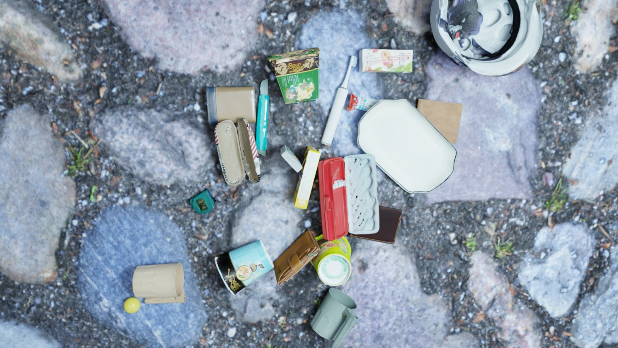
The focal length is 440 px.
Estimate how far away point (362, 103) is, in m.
1.060
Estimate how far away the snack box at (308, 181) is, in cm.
106.6
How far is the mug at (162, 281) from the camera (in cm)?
110.7
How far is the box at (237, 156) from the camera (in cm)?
104.5
